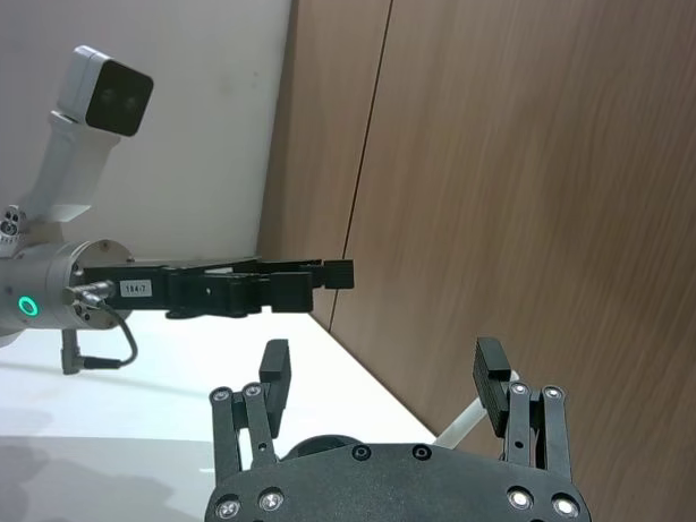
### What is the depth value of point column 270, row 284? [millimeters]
238 mm

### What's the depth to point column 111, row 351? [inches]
21.0 in

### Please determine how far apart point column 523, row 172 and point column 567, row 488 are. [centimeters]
33.5 cm

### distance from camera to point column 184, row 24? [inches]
29.7 in

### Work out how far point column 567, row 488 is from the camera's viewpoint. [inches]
4.2 in

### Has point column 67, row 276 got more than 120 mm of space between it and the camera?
Yes

